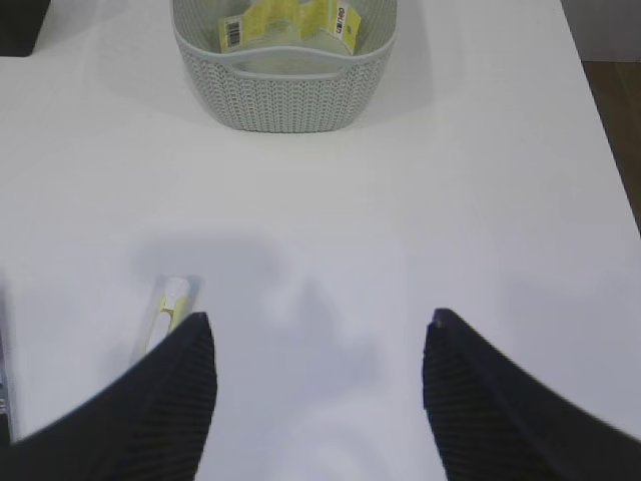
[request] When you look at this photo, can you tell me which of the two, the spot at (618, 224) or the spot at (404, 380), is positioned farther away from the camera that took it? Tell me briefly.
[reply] The more distant is the spot at (618, 224).
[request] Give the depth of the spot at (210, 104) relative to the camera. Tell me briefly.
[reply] Close to 36.6 cm.
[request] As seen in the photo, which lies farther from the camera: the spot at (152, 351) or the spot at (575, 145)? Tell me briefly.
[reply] It's the spot at (575, 145).
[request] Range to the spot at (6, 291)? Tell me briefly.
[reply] That's 31.9 cm.
